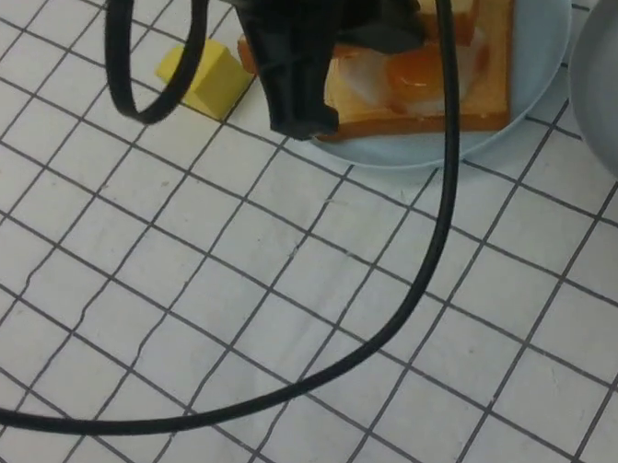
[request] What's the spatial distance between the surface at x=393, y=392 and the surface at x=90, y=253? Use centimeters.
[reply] About 21.9 centimeters
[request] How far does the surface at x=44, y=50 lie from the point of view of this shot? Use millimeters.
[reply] About 629 millimeters
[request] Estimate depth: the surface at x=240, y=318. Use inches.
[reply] About 18.9 inches
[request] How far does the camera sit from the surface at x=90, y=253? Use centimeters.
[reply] About 53.7 centimeters
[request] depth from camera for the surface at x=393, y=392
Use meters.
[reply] About 0.431 meters
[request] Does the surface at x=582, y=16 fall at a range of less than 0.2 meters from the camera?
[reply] No
